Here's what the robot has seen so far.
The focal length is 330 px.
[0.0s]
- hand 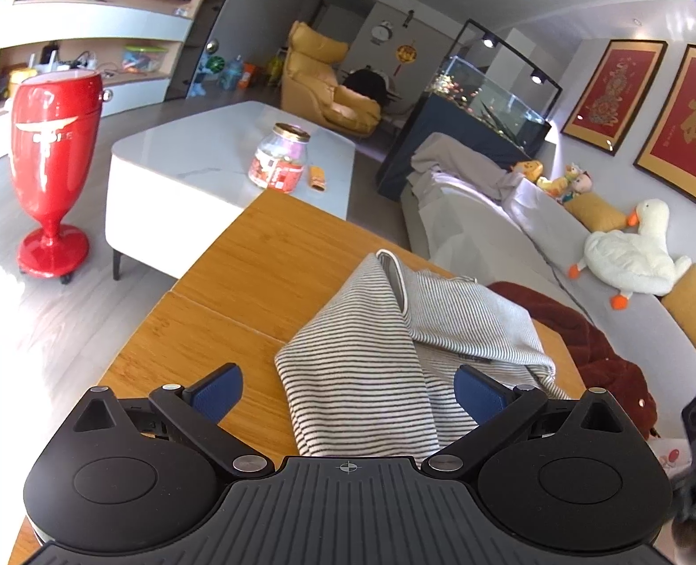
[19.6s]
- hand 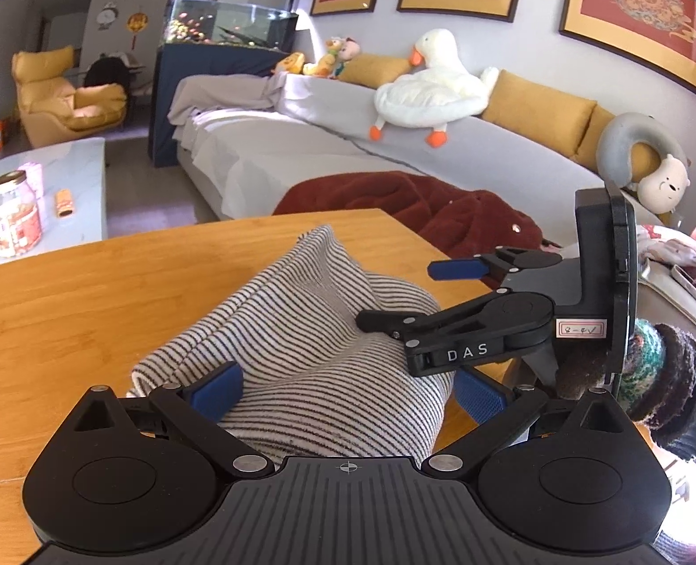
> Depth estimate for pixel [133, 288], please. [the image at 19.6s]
0.25 m, roughly.
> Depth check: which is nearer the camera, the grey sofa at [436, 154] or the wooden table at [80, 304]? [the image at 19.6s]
The wooden table, it seems.
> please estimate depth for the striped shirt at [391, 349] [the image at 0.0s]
0.23 m or so.
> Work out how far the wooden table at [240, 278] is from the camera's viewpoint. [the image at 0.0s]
It's 0.28 m away.
